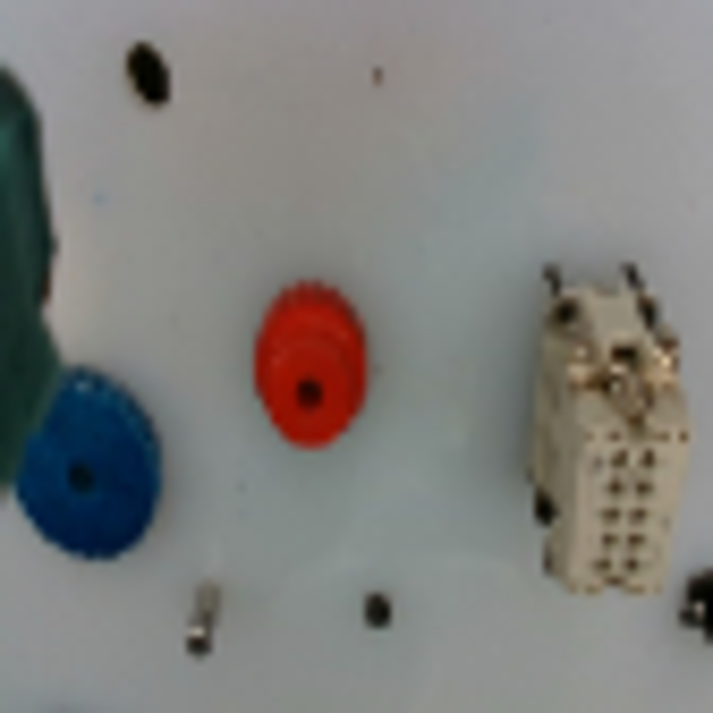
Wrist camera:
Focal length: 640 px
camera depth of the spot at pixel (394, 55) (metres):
0.29
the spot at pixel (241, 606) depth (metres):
0.40
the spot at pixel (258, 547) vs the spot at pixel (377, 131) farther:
spot at pixel (258, 547)
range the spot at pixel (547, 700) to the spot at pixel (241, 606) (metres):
0.24
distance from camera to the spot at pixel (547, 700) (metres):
0.43
